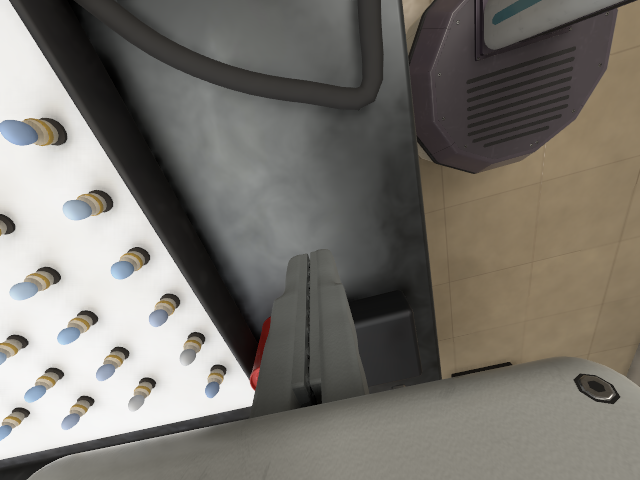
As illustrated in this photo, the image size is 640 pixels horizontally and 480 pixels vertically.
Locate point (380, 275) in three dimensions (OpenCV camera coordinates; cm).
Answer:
(8.3, 4.9, 33.7)

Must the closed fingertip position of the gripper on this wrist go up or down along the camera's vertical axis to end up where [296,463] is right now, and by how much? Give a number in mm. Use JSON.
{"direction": "down", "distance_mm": 25}

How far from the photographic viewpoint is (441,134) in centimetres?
70.5

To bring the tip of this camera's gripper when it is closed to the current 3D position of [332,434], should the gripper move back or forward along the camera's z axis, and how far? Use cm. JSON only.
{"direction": "back", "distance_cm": 10.7}

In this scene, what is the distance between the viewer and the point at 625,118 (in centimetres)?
93.1

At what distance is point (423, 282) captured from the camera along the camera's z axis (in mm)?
344

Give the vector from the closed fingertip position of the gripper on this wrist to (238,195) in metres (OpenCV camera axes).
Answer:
(-0.090, -0.059, 0.137)

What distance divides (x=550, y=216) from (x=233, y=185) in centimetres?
139.0

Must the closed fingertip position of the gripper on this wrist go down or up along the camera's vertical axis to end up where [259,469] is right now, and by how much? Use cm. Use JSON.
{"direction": "down", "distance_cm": 2.7}

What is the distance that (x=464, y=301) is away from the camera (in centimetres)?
128.8

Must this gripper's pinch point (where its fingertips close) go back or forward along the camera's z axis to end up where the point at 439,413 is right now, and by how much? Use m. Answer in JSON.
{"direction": "back", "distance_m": 0.109}

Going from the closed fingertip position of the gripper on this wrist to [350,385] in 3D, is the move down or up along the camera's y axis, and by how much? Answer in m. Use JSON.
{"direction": "down", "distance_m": 0.026}

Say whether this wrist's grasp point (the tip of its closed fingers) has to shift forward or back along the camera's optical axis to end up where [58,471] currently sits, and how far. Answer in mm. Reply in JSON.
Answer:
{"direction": "back", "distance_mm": 101}

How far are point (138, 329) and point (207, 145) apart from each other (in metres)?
0.28

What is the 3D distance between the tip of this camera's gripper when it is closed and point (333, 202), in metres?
0.15

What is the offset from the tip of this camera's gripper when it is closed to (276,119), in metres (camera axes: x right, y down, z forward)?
(-0.041, -0.131, 0.105)

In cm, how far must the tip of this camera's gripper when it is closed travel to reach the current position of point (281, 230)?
16.5

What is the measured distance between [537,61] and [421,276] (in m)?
0.72

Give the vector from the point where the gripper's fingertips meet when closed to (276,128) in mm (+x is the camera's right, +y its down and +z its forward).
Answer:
(-42, -123, 109)

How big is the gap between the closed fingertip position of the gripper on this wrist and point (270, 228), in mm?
168
